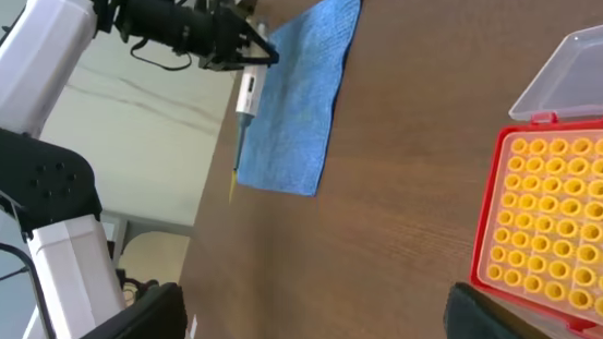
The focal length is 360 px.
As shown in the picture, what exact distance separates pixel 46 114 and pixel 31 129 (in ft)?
0.08

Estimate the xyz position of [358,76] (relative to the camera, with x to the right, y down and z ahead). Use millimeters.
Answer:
(69, -111, 430)

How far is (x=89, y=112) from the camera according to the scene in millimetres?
1430

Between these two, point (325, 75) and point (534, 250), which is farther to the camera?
point (325, 75)

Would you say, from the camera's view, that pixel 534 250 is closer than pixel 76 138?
Yes

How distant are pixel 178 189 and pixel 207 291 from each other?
0.95 meters

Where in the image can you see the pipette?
(249, 91)

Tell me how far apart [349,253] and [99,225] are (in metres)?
0.25

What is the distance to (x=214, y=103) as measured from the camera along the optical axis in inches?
66.75

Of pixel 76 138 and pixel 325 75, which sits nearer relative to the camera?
pixel 325 75

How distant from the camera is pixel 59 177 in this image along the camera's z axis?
34.4 cm

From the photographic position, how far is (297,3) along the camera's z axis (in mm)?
672

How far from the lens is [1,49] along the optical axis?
1.225 feet

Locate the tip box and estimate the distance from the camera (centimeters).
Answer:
(578,230), 14.1 centimeters

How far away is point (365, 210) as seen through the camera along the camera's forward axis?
0.35 meters

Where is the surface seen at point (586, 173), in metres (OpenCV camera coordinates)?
(0.120, 0.002, 0.144)

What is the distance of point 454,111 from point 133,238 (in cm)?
136.7

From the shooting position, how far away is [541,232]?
0.15 metres

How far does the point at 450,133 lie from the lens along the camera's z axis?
28.7 centimetres
